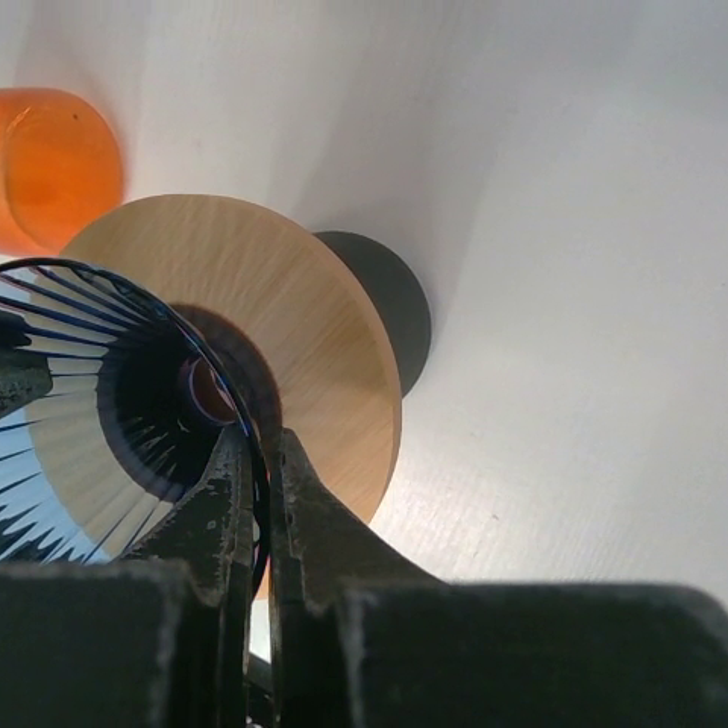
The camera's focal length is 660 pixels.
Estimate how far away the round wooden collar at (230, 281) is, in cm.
18.2
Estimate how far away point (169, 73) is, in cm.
32.2
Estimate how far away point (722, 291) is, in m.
0.253
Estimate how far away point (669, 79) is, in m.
0.245
